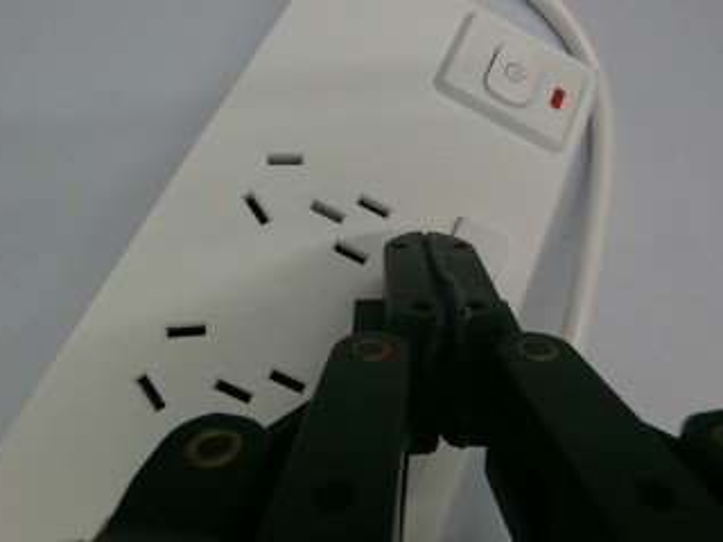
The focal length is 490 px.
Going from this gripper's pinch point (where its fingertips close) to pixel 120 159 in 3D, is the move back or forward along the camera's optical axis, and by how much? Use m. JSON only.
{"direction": "forward", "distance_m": 0.023}

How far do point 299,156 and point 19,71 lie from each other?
8.5cm

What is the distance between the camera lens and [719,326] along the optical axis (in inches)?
5.86

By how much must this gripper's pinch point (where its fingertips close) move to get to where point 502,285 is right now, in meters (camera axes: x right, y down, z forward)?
(0.017, -0.003, 0.004)

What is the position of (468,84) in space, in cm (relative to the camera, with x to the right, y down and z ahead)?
(2.8, -4.8, 12.5)

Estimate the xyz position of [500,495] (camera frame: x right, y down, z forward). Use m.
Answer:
(0.021, 0.034, 0.074)

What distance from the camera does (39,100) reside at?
135 mm

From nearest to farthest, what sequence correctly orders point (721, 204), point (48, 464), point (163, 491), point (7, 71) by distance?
point (163, 491), point (48, 464), point (7, 71), point (721, 204)

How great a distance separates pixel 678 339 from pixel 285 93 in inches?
5.35

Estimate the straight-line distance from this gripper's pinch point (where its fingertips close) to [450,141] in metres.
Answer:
0.041

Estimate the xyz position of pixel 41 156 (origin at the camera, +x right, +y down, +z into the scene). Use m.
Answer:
(-0.084, -0.030, 0.132)

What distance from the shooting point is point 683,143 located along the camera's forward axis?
163mm

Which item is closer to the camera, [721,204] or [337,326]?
[337,326]

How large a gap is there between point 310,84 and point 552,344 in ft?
0.279

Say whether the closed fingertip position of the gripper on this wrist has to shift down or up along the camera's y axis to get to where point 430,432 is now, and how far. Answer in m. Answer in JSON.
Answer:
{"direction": "down", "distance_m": 0.020}

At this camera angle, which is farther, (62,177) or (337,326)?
(62,177)

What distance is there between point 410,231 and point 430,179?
0.015 meters

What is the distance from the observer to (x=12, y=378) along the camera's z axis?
0.119 metres

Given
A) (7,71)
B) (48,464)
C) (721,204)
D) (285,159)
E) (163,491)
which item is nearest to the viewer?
(163,491)

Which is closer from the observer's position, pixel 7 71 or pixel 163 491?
pixel 163 491

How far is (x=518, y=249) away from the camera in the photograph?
0.118 meters

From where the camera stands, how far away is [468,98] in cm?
12.4

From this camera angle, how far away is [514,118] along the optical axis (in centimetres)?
12.5

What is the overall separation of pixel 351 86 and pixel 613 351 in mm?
106

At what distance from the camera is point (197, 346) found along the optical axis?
0.103m

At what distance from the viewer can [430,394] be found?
80 mm

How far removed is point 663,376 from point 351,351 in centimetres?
11.7
